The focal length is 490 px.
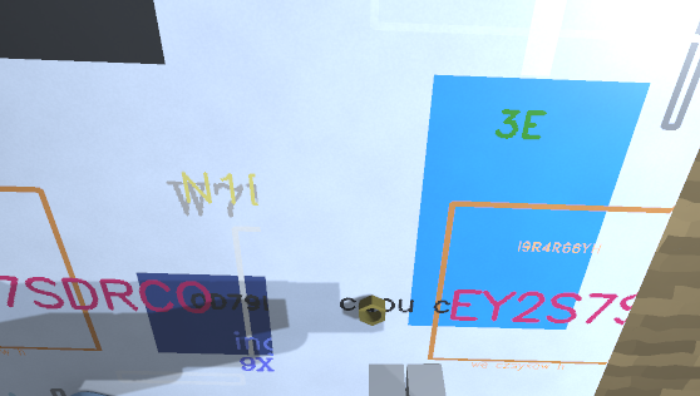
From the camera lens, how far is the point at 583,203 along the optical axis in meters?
0.157

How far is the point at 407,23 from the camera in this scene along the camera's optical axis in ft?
0.428

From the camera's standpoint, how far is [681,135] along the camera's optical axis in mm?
143

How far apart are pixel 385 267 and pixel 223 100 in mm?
78

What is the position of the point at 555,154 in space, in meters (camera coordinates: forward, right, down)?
(0.148, 0.063, -0.013)

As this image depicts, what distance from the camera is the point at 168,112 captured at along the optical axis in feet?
0.482

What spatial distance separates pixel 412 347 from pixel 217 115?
116 millimetres

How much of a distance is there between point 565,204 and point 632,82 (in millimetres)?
42

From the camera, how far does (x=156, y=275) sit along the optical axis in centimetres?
18.0

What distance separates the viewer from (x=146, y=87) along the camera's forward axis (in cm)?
14.3

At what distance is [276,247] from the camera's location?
172 mm

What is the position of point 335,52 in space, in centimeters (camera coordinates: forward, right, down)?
(13.5, -0.4, -4.0)

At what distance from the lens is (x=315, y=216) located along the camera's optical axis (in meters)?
0.164
